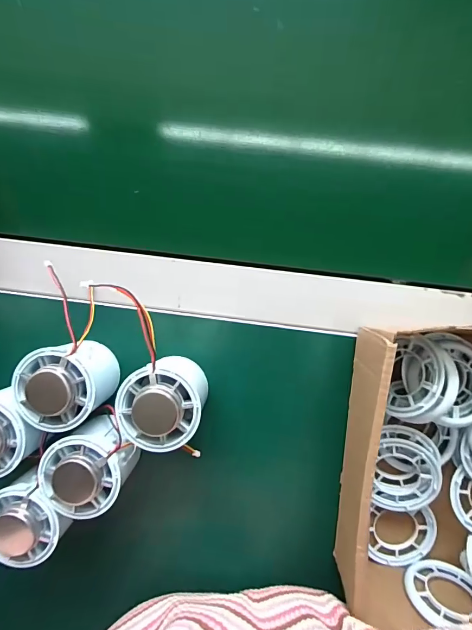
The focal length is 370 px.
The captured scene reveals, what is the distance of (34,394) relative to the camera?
24.1cm

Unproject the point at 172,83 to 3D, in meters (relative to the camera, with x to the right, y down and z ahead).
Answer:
(-0.156, -0.571, 0.925)

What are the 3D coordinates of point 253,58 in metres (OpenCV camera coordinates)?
(0.041, -0.591, 0.865)

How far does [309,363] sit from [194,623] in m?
0.195

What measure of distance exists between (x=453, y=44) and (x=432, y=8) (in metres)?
0.061

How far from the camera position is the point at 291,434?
321 mm

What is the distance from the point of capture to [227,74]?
0.920 metres

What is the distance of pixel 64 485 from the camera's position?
9.57 inches

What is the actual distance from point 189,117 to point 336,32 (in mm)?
479

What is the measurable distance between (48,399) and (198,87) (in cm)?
95.6

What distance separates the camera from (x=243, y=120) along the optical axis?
1.017m

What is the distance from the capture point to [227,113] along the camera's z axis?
1.013 m

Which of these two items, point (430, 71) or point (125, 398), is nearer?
point (125, 398)

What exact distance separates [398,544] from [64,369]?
0.276 m

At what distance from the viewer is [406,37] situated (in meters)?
0.599

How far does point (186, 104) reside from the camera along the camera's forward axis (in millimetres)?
981

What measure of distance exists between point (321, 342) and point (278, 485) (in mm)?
126

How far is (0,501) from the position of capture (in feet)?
0.844

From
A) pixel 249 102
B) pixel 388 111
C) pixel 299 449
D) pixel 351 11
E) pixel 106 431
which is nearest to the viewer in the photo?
pixel 106 431

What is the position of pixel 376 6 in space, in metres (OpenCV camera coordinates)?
(0.220, -0.482, 0.585)

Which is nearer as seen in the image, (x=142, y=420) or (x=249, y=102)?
(x=142, y=420)

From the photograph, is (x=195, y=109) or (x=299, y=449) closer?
(x=299, y=449)

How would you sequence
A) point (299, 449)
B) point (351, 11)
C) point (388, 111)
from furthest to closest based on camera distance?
point (388, 111), point (351, 11), point (299, 449)
